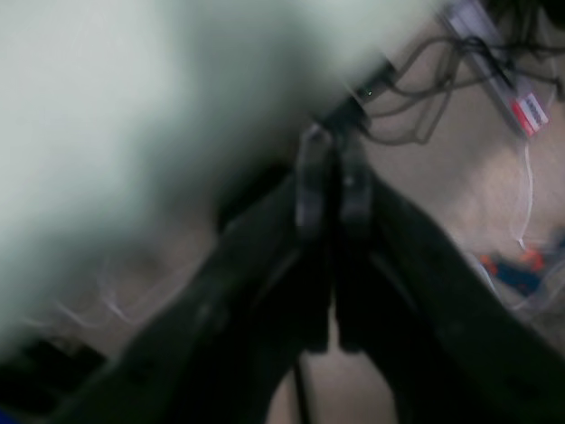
(1) Determine whether the spot at (90, 127) is positioned at a distance of less than 30 centimetres from the camera.
Solution: yes
(2) How far does the spot at (211, 27) lie from the point of view of this shot? Answer in cm. Spell it out.
Solution: sixteen centimetres
(3) please estimate depth for the spot at (293, 17)
Answer in cm. Spell it out.
Solution: sixteen centimetres
(4) The spot at (229, 32) closer than 7.2 centimetres to the lens?
Solution: no
(5) How much distance separates the camera from the spot at (183, 118)? Answer in cm. Spell it out.
Solution: eighteen centimetres
(6) What's the depth to the spot at (42, 41)? Answer in cm. Spell it out.
Solution: sixteen centimetres
